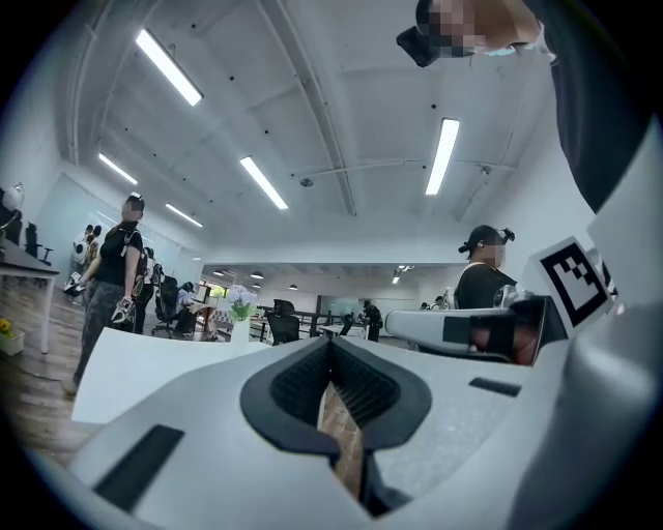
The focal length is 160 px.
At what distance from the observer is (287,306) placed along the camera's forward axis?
72.59 inches

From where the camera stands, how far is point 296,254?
395.6 cm

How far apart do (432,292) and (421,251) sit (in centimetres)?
247.7

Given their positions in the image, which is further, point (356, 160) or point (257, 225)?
point (257, 225)

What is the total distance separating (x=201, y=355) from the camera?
0.545 metres

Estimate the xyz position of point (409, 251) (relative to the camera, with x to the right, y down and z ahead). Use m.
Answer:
(1.735, -0.255, 3.191)

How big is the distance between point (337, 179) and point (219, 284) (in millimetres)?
5816

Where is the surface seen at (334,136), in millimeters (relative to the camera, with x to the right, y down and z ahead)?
(55, -1817, 1875)

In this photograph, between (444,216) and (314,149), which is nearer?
(314,149)

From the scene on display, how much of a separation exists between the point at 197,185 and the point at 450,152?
5.419 m

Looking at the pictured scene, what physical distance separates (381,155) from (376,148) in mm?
172

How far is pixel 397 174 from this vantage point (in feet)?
8.430

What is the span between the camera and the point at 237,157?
256.4 centimetres

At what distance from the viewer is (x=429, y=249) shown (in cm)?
306.3

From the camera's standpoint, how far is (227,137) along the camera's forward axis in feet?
6.870

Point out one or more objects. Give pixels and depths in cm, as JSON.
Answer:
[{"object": "flowers", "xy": [240, 299], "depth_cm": 55.8}]

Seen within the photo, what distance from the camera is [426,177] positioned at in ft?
8.069

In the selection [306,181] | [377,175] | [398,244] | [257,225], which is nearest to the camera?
[306,181]
